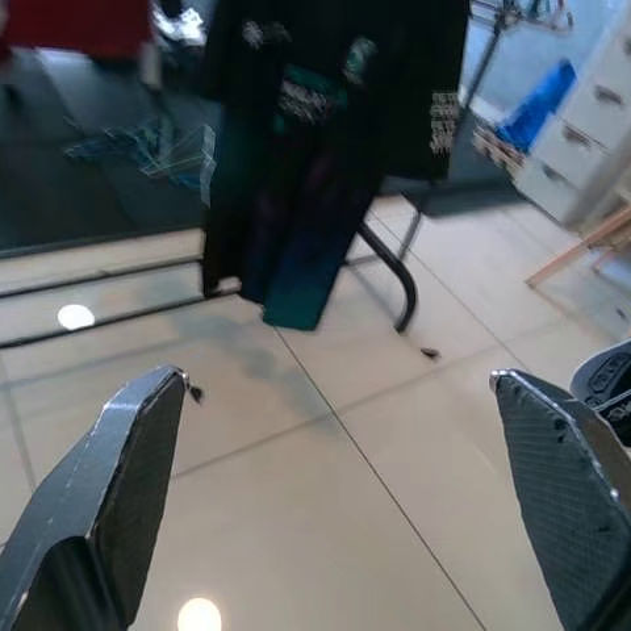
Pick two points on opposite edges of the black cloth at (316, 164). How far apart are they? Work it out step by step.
Real span ≈ 37.5 cm
Opposite edges: (217, 164), (447, 164)
Span in the image = 447 − 217 = 230 px
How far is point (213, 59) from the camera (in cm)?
80.3
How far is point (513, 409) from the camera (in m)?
0.104
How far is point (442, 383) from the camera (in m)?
1.187
